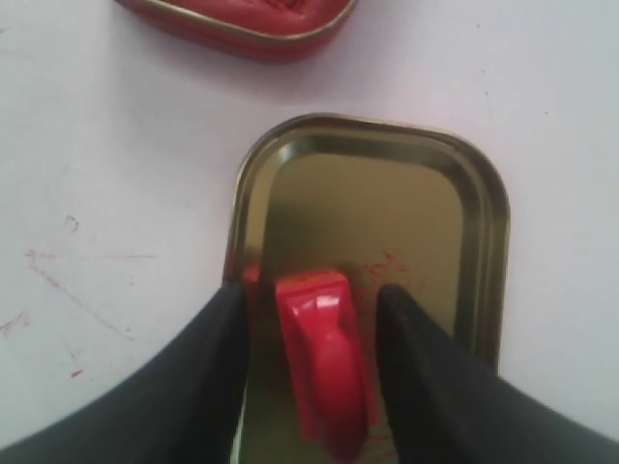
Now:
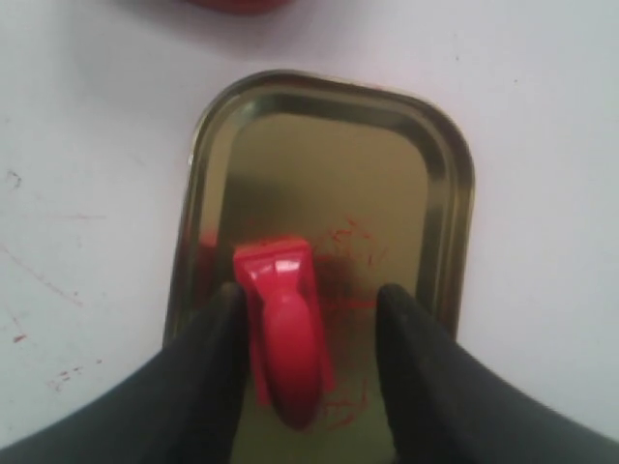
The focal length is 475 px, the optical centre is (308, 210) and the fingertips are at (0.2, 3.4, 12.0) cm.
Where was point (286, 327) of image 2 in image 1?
[328, 364]
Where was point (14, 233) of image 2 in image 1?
[72, 273]
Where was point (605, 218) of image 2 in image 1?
out of view
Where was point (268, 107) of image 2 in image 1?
[305, 148]
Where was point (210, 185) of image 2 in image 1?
[252, 223]
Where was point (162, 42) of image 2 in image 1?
[204, 93]
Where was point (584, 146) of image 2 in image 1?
out of view
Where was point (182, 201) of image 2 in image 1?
[226, 240]
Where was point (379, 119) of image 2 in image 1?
[412, 155]
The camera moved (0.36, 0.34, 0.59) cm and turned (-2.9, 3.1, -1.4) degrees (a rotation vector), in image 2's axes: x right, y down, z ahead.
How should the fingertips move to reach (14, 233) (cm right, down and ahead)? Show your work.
Same point in image 1: (72, 273)
Lens distortion: small
With the camera's turn undone = (72, 273) rotated by (2.9, -3.1, 1.4) degrees = (39, 244)
Shift in x = 39 - 14 = 25 px
Pixels from centre = 39 - 308 = -269 px
Depth = (focal length * move right - pixels from centre * move ahead) / shift = (475 * 0.36 - (-269) * 0.59) / 25 = (171 - (-158.71)) / 25 = 329.71 / 25 = 13.2 cm
Right of the camera ~ -8.0 cm
Down from the camera ~ 0.6 cm
Offset = (right, down, depth) - fingertips = (-8.0, 0.6, 13.2) - (0.2, 3.4, 12.0) = (-8.2, -2.8, 1.2) cm
Between the fingers? no
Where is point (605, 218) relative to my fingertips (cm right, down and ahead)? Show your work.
Same point in image 1: out of view, so can't triangulate
Depth by eye ~ 15.9 cm
Right of the camera = (x - centre x) * depth / focal length = (605 - 308) * 15.9 / 475 = 9.9 cm
Down from the camera = (y - centre y) * depth / focal length = (218 - 210) * 15.9 / 475 = 0.3 cm
Offset = (right, down, depth) - fingertips = (9.9, 0.3, 15.9) - (0.2, 3.4, 12.0) = (9.7, -3.1, 3.9) cm
Between the fingers? no
